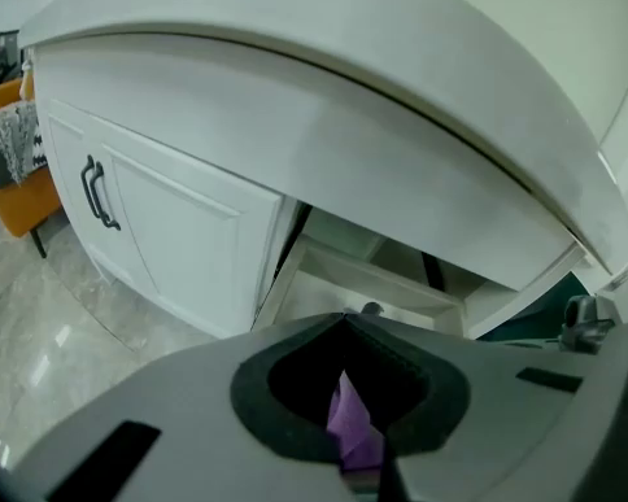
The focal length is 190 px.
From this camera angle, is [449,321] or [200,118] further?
[449,321]

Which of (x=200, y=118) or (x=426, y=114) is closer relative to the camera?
(x=426, y=114)

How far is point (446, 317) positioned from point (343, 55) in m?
0.32

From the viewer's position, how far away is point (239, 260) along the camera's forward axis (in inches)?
8.59

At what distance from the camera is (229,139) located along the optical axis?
12.4 centimetres

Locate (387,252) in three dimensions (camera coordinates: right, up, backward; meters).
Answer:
(0.238, -0.008, -0.613)

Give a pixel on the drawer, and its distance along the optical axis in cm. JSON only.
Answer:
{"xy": [363, 292], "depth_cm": 26.5}

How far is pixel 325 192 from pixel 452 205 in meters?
0.10

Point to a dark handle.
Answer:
(94, 195)

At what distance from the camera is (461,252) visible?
0.475 feet

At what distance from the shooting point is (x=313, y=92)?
9.1 cm

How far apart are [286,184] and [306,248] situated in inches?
3.80

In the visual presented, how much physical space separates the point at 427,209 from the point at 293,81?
0.12 m

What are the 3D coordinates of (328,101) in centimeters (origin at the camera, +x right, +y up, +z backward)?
(0.7, 8.6, -9.3)

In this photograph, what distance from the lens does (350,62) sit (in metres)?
0.05

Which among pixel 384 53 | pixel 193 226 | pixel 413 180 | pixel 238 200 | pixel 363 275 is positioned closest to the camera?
pixel 384 53

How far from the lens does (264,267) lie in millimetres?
218

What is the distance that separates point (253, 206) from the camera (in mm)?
161

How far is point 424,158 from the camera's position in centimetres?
10.1

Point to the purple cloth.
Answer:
(353, 422)
